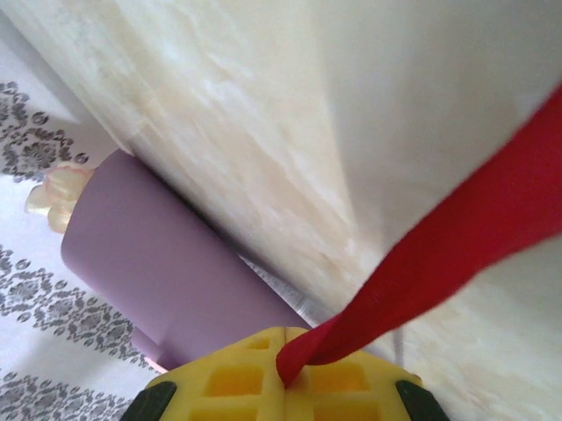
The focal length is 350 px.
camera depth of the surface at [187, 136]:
16.8 centimeters.
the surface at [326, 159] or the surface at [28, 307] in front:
The surface at [326, 159].
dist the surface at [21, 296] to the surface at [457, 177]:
51.7 centimeters.
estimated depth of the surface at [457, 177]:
6.3 centimeters.
